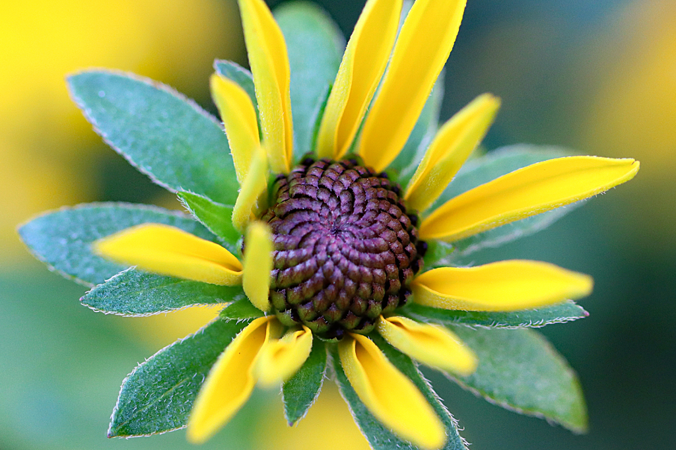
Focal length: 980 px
Q1. From end to end, how long is the yellow ray floret at (527, 194) in centimeters?
A1. 1.8

Q2. Teleop here, how wide is the flower center at (339, 247) so I can set the jaws in centimeters?
A2. 1.4

Q3. open gripper how much for the green leaf at (89, 227) in centimeters?
A3. 0.7

Q4. Give me the range from the camera to the flower center at (339, 247). Answer in centimeters.
A4. 7.7

